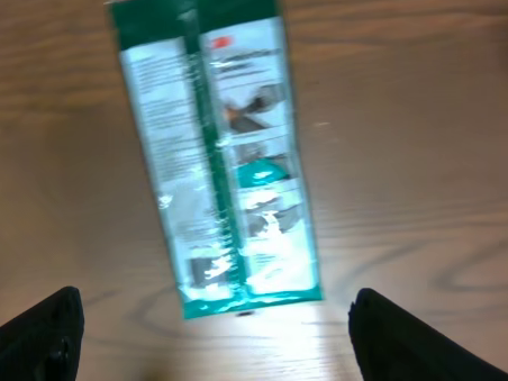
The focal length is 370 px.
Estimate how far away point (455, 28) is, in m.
0.290
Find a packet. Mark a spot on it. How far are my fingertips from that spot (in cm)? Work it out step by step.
Where the fingertips would meet: at (210, 307), depth: about 9.5 cm
Packet: at (200, 30), depth: about 29.8 cm
Forward = object depth - fingertip depth = 29.8 - 9.5 = 20.3 cm
Right of the fingertips: about -1.0 cm
Down from the fingertips: about -15.4 cm
Straight-line distance = sqrt(forward^2 + right^2 + down^2) = sqrt(20.3^2 + (-1.0)^2 + (-15.4)^2) = 25.5 cm
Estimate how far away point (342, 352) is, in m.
0.375
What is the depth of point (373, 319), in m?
0.083
